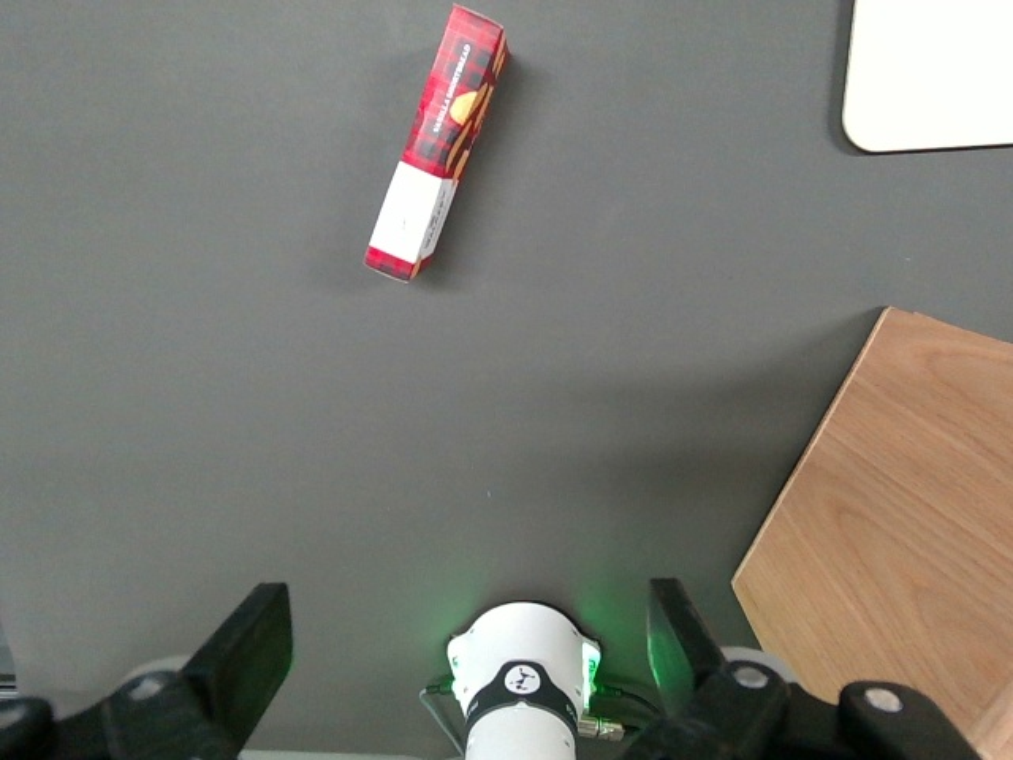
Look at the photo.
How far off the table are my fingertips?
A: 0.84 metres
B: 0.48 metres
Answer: B
